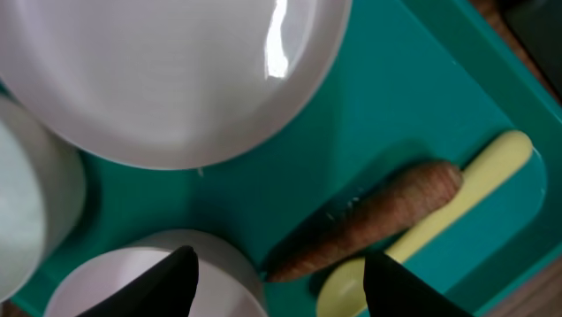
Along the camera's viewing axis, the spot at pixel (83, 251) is 7.3 inches out.
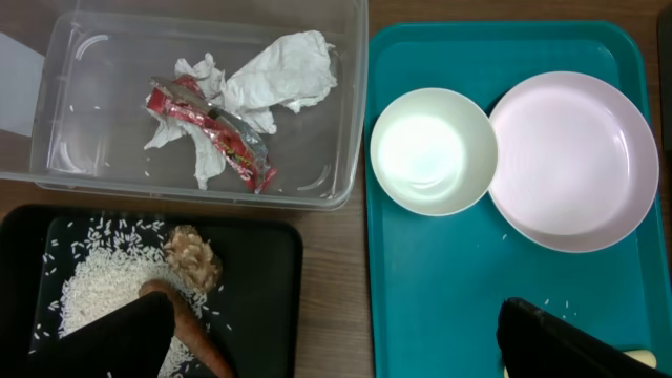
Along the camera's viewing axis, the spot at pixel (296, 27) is 14.2 inches out.
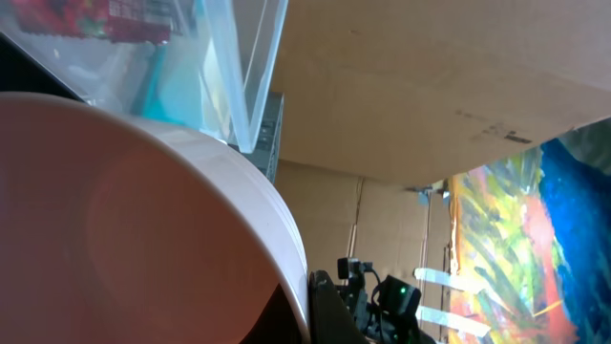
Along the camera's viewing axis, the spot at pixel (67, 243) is 5.0 inches out.
